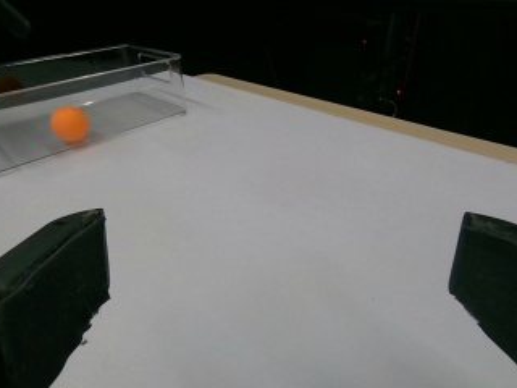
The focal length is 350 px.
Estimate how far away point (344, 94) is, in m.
1.398
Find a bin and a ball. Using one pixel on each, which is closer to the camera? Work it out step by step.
Bin: pixel (144, 73), depth: about 43.0 cm
Ball: pixel (70, 123), depth: about 38.9 cm
Comparison: 38.9 < 43.0
Closer: ball
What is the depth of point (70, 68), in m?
0.491
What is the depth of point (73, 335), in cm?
7.5
